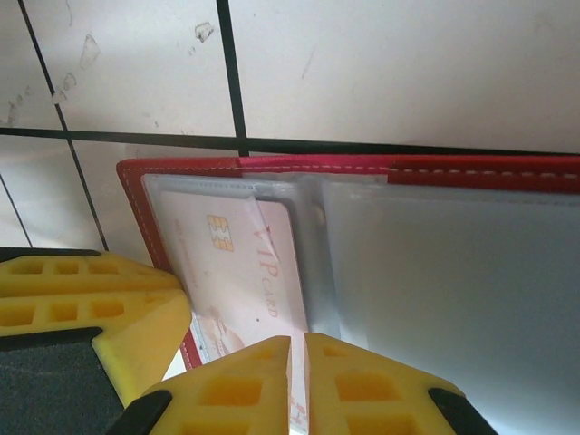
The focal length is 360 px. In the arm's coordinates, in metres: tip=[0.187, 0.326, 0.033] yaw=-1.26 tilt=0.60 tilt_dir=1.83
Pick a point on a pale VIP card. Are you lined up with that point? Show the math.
Pale VIP card: at (232, 244)
Spot straight below the gripper: (322, 325)
Offset right in the picture: about -0.030 m
Offset up in the picture: about 0.019 m
Picture right, in the arm's axes = (cos(yaw), sin(yaw)) = (cos(-1.26), sin(-1.26)) = (0.306, -0.952)
Picture up, in the arm's axes = (-sin(yaw), cos(yaw)) = (0.952, 0.306)
Move = offset right * picture right + offset up * picture up = -0.030 * (0.306, -0.952) + 0.019 * (0.952, 0.306) = (0.009, 0.034) m
Target = tip + move = (0.187, 0.326) + (0.009, 0.034) = (0.196, 0.360) m
Distance to move = sqrt(0.009^2 + 0.034^2) = 0.035 m
Lined up (within 0.02 m)? 0.035 >= 0.02, so no
